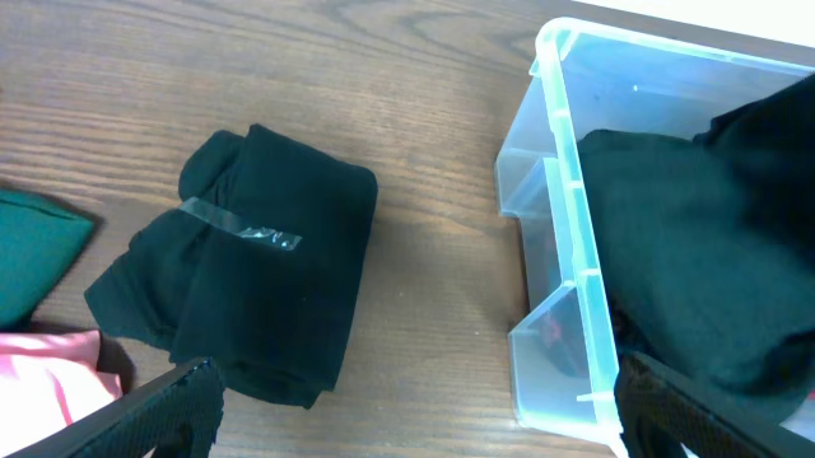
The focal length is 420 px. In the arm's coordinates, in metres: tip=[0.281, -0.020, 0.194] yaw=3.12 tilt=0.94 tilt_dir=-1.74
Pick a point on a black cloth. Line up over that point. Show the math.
Black cloth: pixel (210, 294)
Where the gripper would land: (344, 417)
Error right in the picture ≈ -0.086 m
Error up in the picture ≈ 0.062 m
Picture right, in the arm's axes = (cos(yaw), sin(yaw)) = (cos(3.12), sin(3.12)) = (-1.000, 0.022)
Picture up, in the arm's axes = (-sin(yaw), cos(yaw)) = (-0.022, -1.000)
Move = error right * picture right + error up * picture up = -0.086 * (-1.000, 0.022) + 0.062 * (-0.022, -1.000) = (0.085, -0.064) m
Target = tip + move = (0.281, -0.020) + (0.085, -0.064) = (0.366, -0.084) m
Length of the move = sqrt(0.085^2 + (-0.064)^2) = 0.106 m
Lined up already (within 0.02 m)? 0.106 >= 0.02, so no
